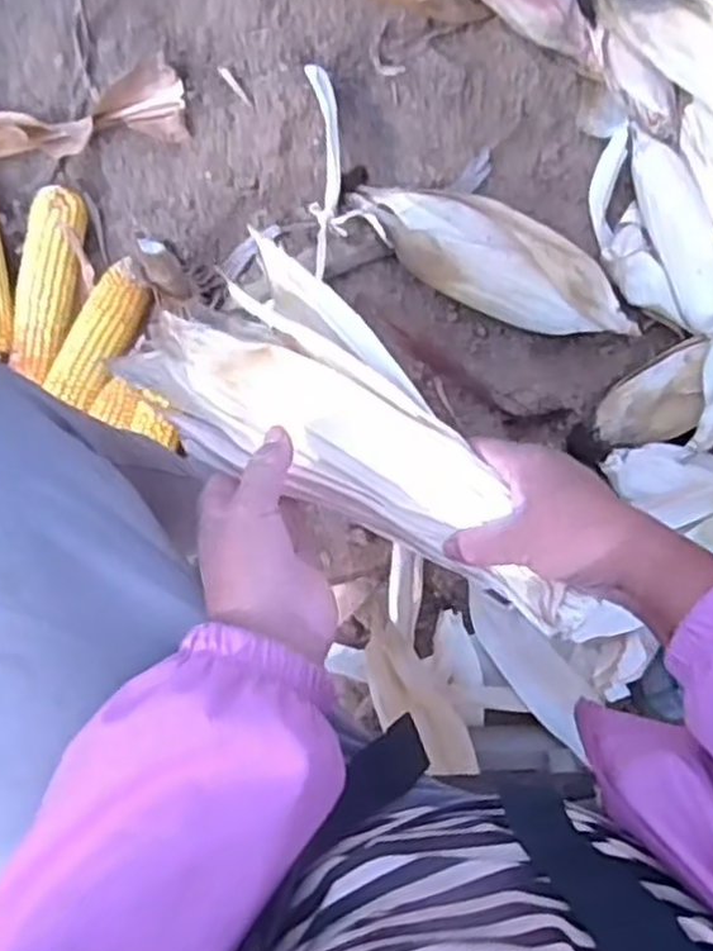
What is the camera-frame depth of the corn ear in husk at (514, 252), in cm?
83.5
